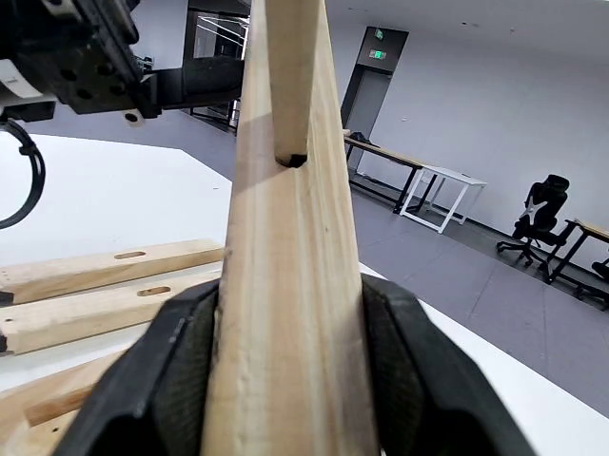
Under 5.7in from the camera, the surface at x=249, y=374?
yes

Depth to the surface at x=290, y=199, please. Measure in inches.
3.8in

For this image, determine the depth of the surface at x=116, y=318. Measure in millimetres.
241mm

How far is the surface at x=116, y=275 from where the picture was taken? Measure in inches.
11.3in

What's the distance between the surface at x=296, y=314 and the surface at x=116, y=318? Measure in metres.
0.227m

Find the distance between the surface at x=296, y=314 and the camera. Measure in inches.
3.0in

